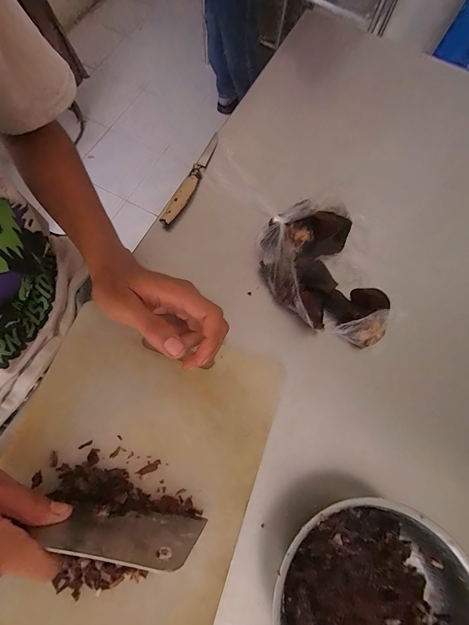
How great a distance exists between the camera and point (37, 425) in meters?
0.276

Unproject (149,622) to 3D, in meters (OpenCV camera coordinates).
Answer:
(-0.070, 0.255, 0.238)

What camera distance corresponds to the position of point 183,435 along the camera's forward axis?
0.280 meters

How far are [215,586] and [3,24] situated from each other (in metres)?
0.506

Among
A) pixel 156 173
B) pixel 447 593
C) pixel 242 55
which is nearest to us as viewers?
pixel 447 593

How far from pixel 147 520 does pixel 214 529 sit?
59 mm

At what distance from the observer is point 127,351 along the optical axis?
297 mm

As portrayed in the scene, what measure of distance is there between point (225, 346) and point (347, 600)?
0.229 meters

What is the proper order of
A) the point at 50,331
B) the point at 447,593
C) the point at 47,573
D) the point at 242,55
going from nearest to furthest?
the point at 47,573, the point at 447,593, the point at 50,331, the point at 242,55

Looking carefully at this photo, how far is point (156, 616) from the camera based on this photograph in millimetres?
238

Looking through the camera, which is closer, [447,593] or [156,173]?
[447,593]

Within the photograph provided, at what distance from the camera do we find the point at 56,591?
0.791ft

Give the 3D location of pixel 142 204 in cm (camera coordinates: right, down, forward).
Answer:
(-42.7, -49.8, 133.9)

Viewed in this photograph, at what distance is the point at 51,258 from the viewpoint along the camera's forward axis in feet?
1.294

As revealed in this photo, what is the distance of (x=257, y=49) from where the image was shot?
1.058 metres

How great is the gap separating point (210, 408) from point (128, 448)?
8.5 centimetres

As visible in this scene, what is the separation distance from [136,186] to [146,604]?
4.702 feet

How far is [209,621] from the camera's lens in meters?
0.237

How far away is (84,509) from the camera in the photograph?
0.245 m

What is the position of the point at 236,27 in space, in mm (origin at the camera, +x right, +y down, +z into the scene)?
(7, -1028, 1044)

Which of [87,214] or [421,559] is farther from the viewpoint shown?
[87,214]

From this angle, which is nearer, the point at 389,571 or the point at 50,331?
the point at 389,571

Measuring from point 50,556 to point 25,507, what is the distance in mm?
40
